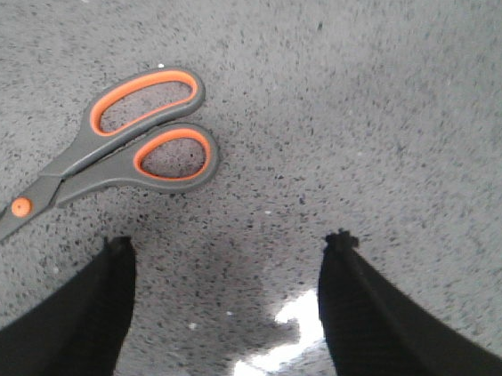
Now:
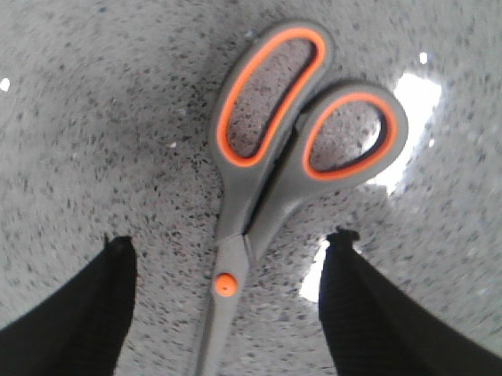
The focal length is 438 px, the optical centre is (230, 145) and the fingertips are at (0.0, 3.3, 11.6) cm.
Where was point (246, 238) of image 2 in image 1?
[61, 186]
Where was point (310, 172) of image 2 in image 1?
[137, 164]
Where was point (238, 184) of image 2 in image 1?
[85, 143]
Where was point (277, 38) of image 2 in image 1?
[173, 74]
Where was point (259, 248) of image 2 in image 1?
[63, 196]
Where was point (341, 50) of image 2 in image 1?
[207, 109]
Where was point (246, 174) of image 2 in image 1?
[94, 139]
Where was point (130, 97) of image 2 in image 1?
[61, 55]
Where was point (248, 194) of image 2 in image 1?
[86, 153]
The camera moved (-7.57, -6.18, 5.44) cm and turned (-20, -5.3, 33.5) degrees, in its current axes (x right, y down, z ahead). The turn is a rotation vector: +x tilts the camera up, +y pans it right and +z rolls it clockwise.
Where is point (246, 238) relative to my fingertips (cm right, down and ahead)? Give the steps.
Same point in image 1: (61, 186)
Lens distortion: small
Without the rotation = (61, 186) rotated by (20, 5.3, -33.5) degrees = (111, 114)
Disparity in x = 111 - 246 = -135 px
Pixels from centre = 111 - 230 = -119 px
Depth = (focal length * move right - pixels from centre * move ahead) / disparity = (438 * (-7.57) - (-119) * 5.44) / (-135) = (-3315.66 - (-647.36)) / (-135) = -2668.3 / (-135) = 19.8 cm
Right of the camera = (x - centre x) * depth / focal length = (246 - 230) * 19.8 / 438 = 0.7 cm
Down from the camera = (y - centre y) * depth / focal length = (238 - 145) * 19.8 / 438 = 4.2 cm
From the fingertips = (right, down, depth) - fingertips = (0.7, 4.2, 19.8) - (0.0, 3.3, 11.6) = (0.7, 0.9, 8.2) cm
If I closed now, would that point be between the fingertips? no
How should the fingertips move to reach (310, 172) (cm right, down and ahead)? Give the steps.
Same point in image 1: (137, 164)
Lens distortion: small
Without the rotation = (137, 164) rotated by (20, 5.3, -33.5) degrees = (157, 55)
Disparity in x = 157 - 310 = -153 px
Pixels from centre = 157 - 230 = -73 px
Depth = (focal length * move right - pixels from centre * move ahead) / disparity = (438 * (-7.57) - (-73) * 5.44) / (-153) = (-3315.66 - (-397.12)) / (-153) = -2918.54 / (-153) = 19.1 cm
Right of the camera = (x - centre x) * depth / focal length = (310 - 230) * 19.1 / 438 = 3.5 cm
Down from the camera = (y - centre y) * depth / focal length = (172 - 145) * 19.1 / 438 = 1.2 cm
From the fingertips = (right, down, depth) - fingertips = (3.5, 1.2, 19.1) - (0.0, 3.3, 11.6) = (3.5, -2.1, 7.5) cm
If I closed now, would that point be between the fingertips? no
